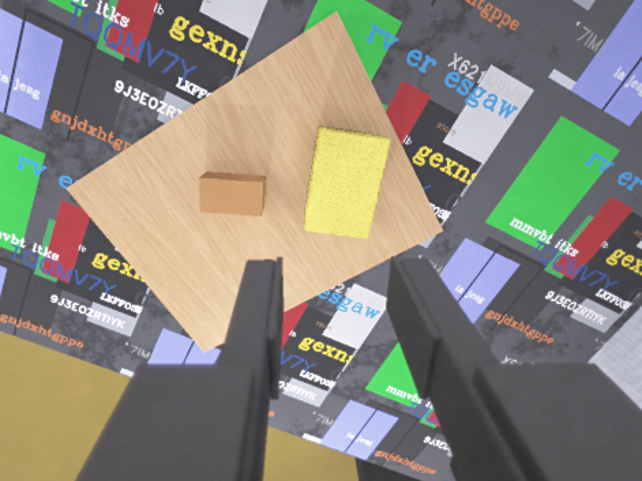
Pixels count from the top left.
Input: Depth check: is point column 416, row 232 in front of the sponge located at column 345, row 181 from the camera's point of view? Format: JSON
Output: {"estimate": false}
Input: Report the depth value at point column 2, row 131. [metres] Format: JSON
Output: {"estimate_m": 0.322}
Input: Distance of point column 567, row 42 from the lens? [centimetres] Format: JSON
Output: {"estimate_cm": 33.6}
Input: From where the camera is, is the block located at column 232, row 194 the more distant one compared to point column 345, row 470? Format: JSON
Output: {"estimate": false}
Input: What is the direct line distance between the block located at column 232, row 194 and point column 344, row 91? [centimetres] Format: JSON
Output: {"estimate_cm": 16.1}
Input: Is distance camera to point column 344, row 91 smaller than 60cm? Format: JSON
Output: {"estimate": true}
